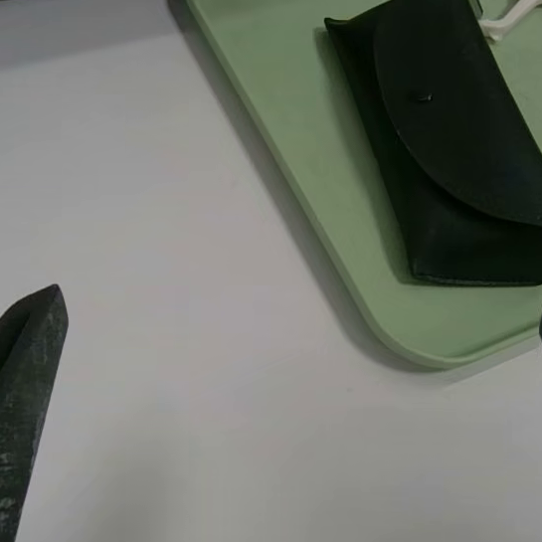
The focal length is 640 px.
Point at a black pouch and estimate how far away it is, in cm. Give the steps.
Position in the image: (488, 227)
Edges: (381, 175), (518, 110)
Size in pixels = sqrt((518 - 381)^2 + (175 - 110)^2) = 152 px
Actual size: about 6.7 cm
Depth = focal length * actual size / size in pixels = 640 * 6.7 / 152 = 28.2 cm
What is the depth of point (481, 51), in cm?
30.6
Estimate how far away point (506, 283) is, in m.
0.29
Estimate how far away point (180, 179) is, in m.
0.29
